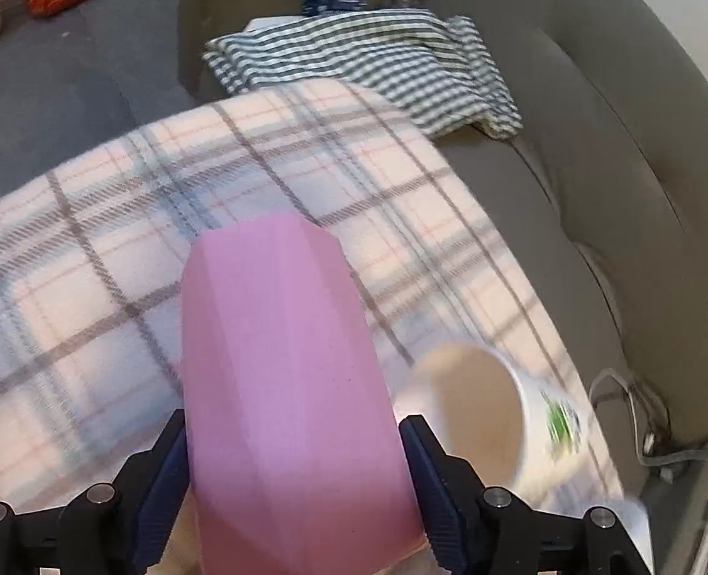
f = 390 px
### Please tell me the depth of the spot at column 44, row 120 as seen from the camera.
Maybe 60.1 centimeters.

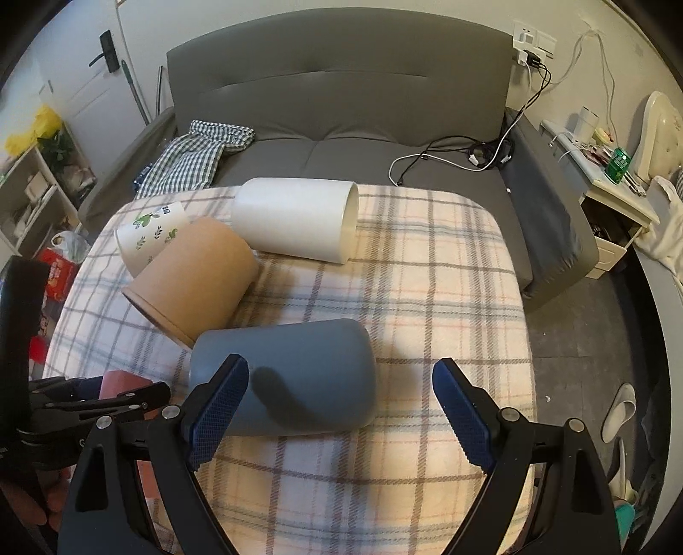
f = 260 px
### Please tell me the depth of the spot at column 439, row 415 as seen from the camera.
Maybe 16.6 centimeters.

